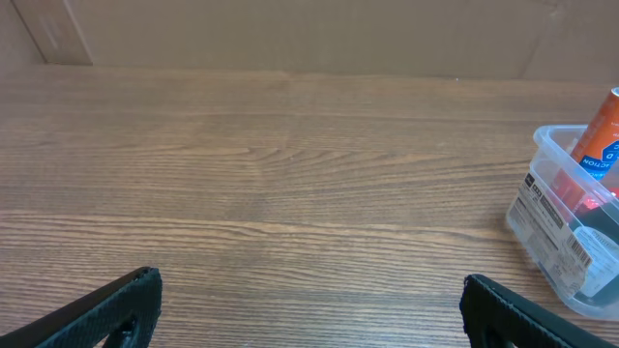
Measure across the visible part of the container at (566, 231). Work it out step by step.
Actual size ≈ 14.2 cm
Edges: (562, 125), (562, 300)
Apparent size = 300 − 125 = 175 px
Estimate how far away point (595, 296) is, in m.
0.225
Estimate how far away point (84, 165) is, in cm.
36.7
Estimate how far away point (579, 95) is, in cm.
53.8
